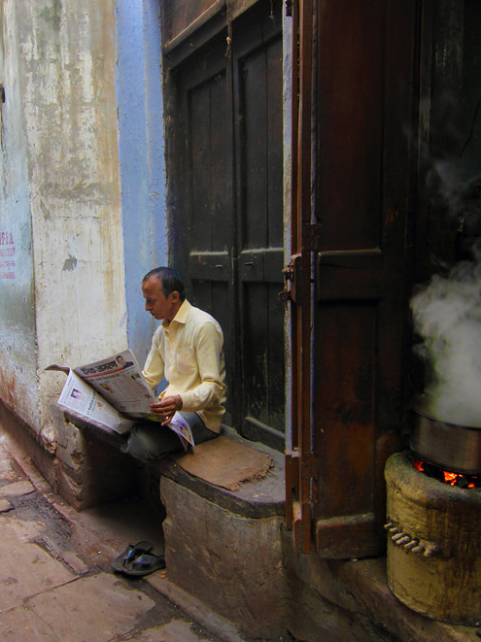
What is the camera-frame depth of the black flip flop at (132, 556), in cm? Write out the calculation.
Opposite edges: (112, 563), (150, 551)
Actual span across the view ≈ 25.3 cm
Span in pixels = sqrt((150 - 112)^2 + (563 - 551)^2) = 40 px
Focal length ≈ 500 px
Depth = focal length * actual span / span in pixels = 500 * 25.3 / 40 = 316.2 cm
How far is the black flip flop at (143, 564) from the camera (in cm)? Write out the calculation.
Opposite edges: (123, 573), (163, 556)
Actual span across the view ≈ 26.8 cm
Span in pixels = sqrt((163 - 123)^2 + (573 - 556)^2) = 43 px
Depth = focal length * actual span / span in pixels = 500 * 26.8 / 43 = 311.6 cm
